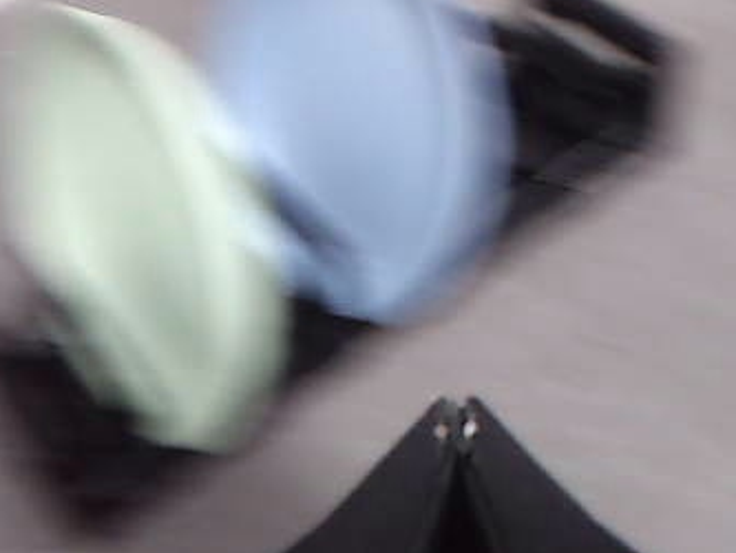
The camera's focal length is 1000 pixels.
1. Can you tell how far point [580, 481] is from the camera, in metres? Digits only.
0.469
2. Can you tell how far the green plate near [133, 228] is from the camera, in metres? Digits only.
0.515
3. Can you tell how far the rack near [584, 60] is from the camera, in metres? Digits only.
0.588
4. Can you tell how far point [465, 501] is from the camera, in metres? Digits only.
0.110
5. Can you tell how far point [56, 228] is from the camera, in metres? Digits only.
0.525
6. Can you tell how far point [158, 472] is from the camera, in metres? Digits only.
0.480
